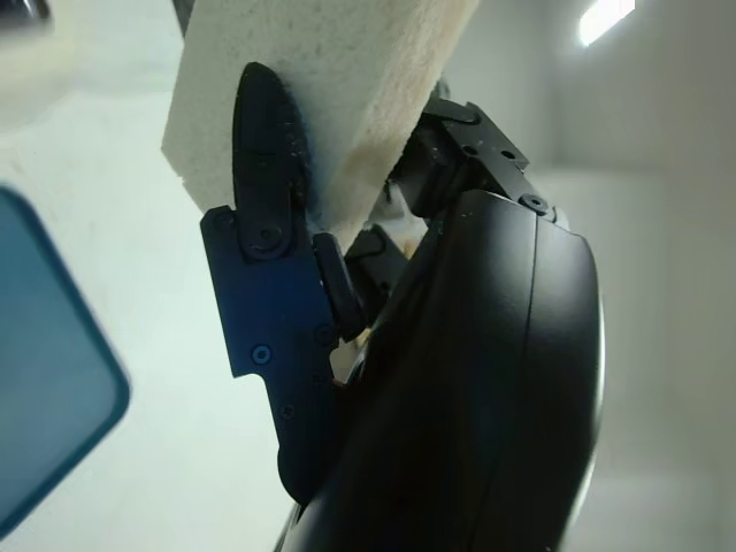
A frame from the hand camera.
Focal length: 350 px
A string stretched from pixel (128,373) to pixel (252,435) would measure 250 mm.
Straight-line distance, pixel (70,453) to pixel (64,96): 336 mm.
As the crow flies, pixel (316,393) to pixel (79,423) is 370 mm.
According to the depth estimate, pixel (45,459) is 286 mm from the camera.
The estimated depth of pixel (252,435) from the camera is 548 mm.
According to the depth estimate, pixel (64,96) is 329 mm from the camera.
